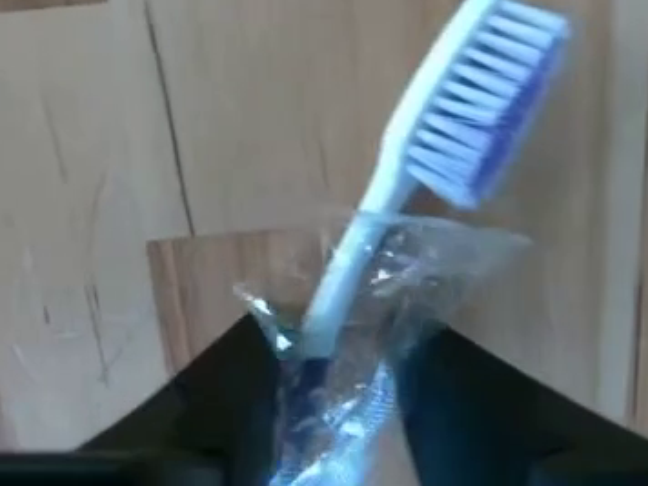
Operator: How far away does the white blue-bristled plastic-wrapped toothbrush located at 450,108 sit from the point where this was shot, in mm? Answer in a sentence.
Robot: The camera is 80 mm from the white blue-bristled plastic-wrapped toothbrush located at 450,108.
Operator: Do you think the spot at 263,430 or the spot at 616,346 is closer to the camera? Tell me briefly.
Robot: Closer: the spot at 263,430
Operator: Tell me how far into the scene the spot at 523,293 sits, measured from the camera. Give it in mm. Answer in a sentence.
Robot: It's about 103 mm away.
Operator: How far off is the spot at 0,4 from whoever took this picture, in mm? Tell me briefly.
Robot: Roughly 79 mm from the viewpoint.
Operator: How far back from the lens is the spot at 175,153, in mm? Tell me briefly.
Robot: Roughly 88 mm from the viewpoint.
Operator: Estimate how far from the lens the spot at 567,379 is. Give it in mm. Tell me briefly.
Robot: Depth: 109 mm.
Operator: what depth is the spot at 266,255 at
Give it in mm. Answer in a sentence.
Robot: I'd say 95 mm.
